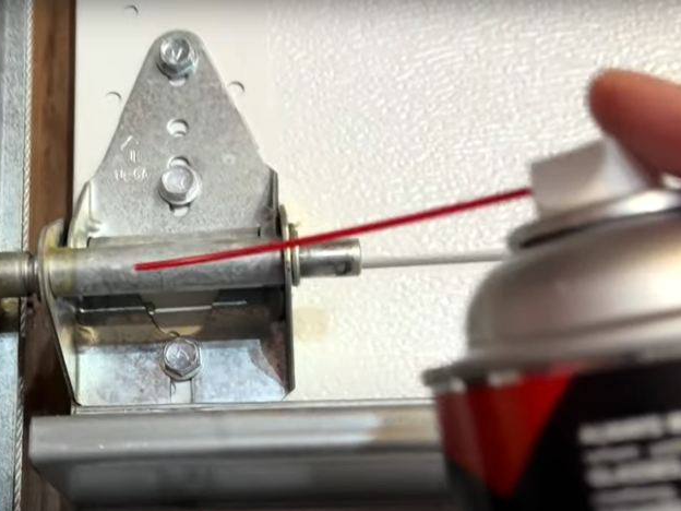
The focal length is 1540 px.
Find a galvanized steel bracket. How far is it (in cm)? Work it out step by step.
Location: (169, 216)
Opposite edges: (169, 404), (186, 32)
Size in the image = √((186 - 169)² + (404 - 32)²) = 372 px
Actual size ≈ 13.3 cm
Depth = focal length · actual size / size in the image = 1540 · 13.3 / 372 = 55.1 cm
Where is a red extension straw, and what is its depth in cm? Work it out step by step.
Location: (338, 232)
Opposite edges: (134, 269), (526, 194)
Size in the image = √((526 - 134)² + (269 - 194)²) = 399 px
Actual size ≈ 11.3 cm
Depth = focal length · actual size / size in the image = 1540 · 11.3 / 399 = 43.6 cm
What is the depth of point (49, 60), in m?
0.60
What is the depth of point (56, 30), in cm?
60.9
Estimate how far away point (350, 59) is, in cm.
58.3
